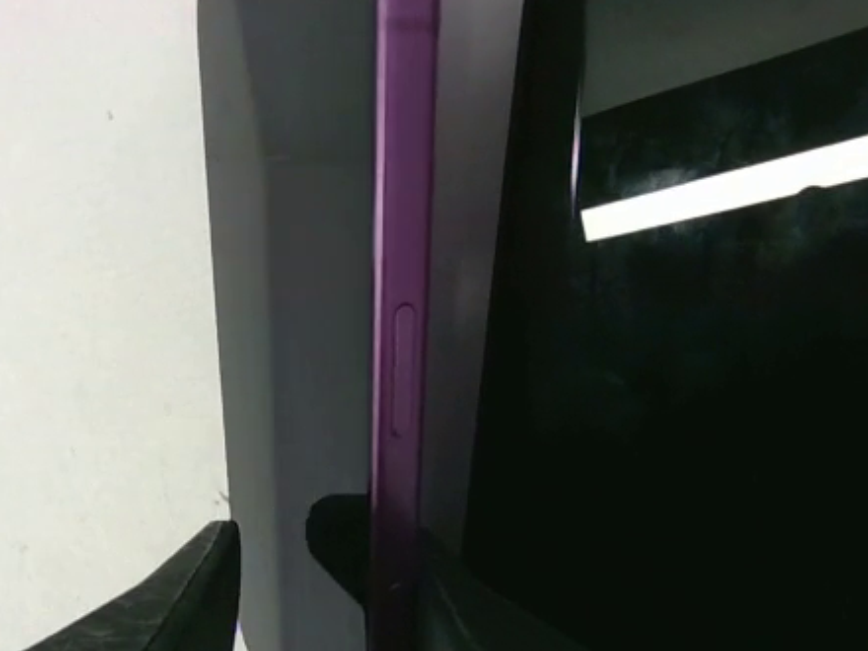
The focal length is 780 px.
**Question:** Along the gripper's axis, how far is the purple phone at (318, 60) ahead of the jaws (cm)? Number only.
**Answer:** 2.7

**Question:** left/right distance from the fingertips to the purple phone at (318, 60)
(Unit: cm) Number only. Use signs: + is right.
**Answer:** +0.1

